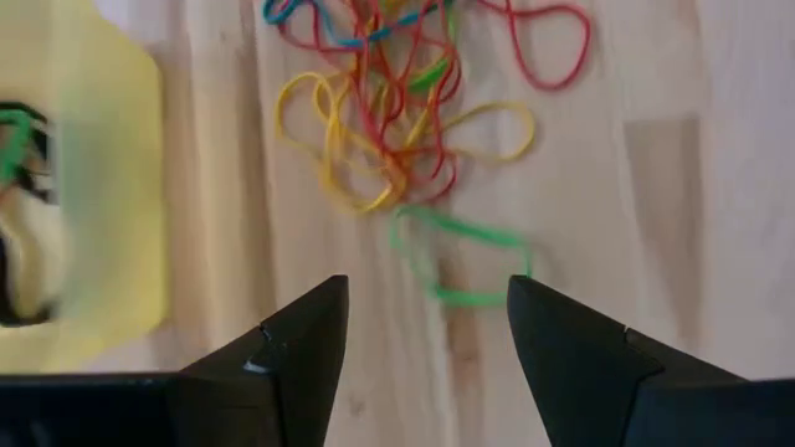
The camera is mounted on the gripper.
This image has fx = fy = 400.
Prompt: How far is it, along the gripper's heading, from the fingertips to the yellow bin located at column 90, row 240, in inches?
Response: 3 in ahead.

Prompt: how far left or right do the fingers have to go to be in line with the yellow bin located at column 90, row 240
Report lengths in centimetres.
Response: From here, 16 cm to the left.

